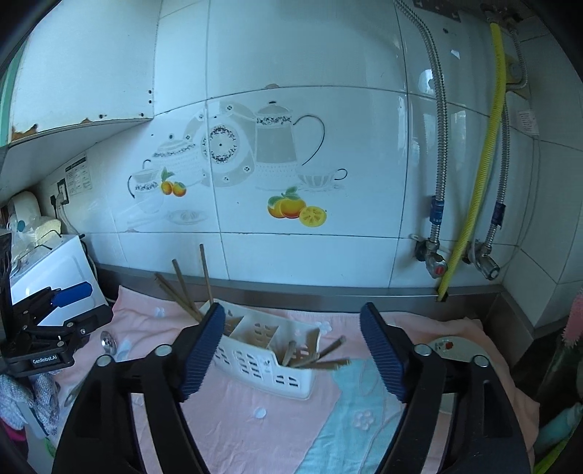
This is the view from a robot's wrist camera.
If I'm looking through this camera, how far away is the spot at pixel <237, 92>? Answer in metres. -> Around 0.292 m
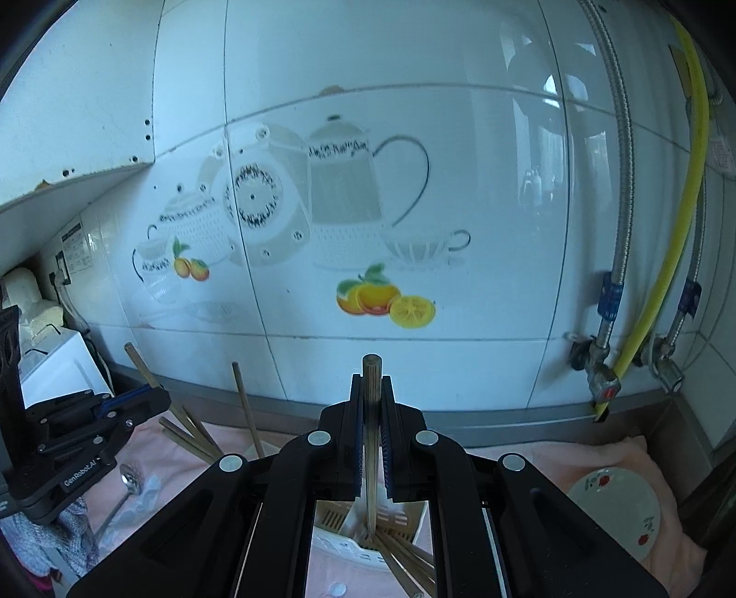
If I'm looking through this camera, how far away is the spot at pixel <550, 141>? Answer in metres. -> Around 0.177 m
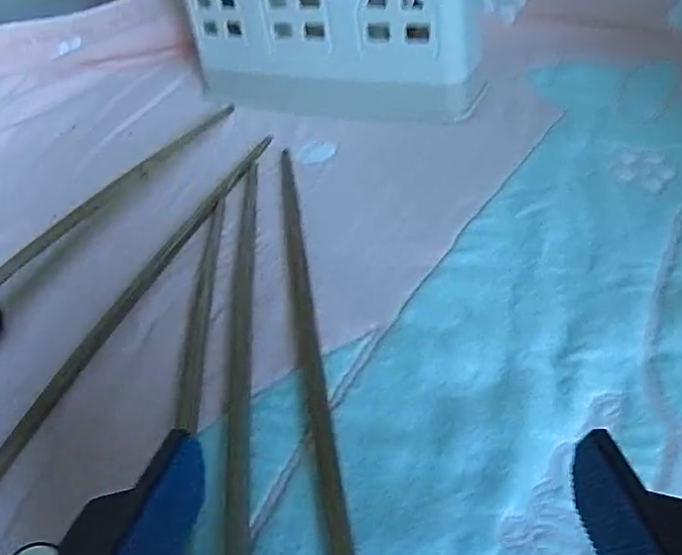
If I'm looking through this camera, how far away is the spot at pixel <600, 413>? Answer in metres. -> Around 0.181 m
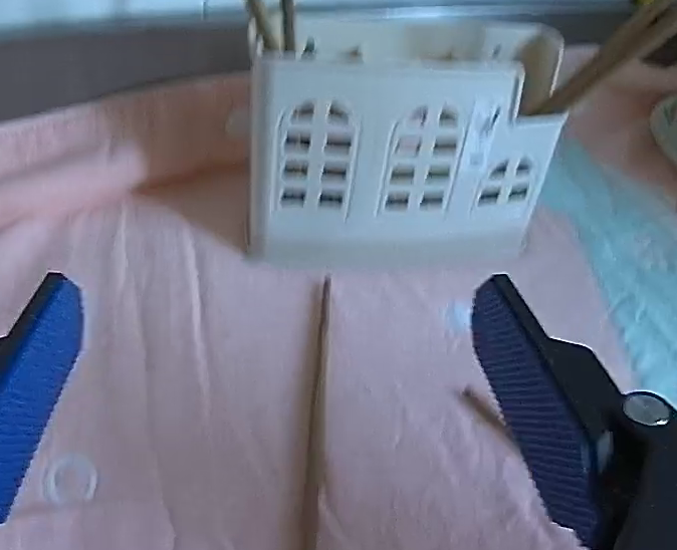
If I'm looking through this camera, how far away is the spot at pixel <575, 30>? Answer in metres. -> Around 0.516 m
